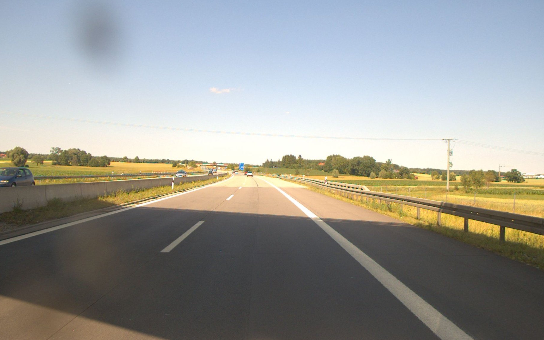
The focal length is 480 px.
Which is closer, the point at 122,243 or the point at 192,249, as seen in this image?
the point at 192,249

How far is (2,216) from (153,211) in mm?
5769

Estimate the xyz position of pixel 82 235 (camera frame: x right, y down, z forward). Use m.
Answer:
(-4.55, 1.51, 11.58)

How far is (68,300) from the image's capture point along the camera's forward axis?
578 cm

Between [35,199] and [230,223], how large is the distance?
288 inches

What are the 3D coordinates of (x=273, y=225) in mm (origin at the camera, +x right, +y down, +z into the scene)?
(51, 1553, 14189)

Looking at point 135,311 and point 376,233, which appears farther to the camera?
point 376,233

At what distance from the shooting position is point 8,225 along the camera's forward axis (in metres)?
13.0

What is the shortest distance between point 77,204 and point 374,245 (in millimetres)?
13454

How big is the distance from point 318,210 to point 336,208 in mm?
1287

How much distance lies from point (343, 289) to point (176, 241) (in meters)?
5.28

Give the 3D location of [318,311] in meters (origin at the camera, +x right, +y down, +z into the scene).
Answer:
(0.52, 1.51, 5.37)

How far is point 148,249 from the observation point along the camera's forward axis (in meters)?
9.52

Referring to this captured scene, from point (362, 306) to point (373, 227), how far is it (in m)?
8.29

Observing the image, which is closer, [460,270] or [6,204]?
[460,270]

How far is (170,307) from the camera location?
18.2 ft

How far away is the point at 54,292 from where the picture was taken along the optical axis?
241 inches

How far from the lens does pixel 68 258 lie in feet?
27.9

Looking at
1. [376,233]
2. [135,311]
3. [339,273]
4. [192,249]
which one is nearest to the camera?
[135,311]

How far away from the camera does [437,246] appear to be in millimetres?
10275

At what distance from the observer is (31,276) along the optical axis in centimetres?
708

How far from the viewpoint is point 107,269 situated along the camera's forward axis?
763 cm

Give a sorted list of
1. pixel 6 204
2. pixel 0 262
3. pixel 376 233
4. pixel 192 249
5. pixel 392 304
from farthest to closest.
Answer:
pixel 6 204 → pixel 376 233 → pixel 192 249 → pixel 0 262 → pixel 392 304
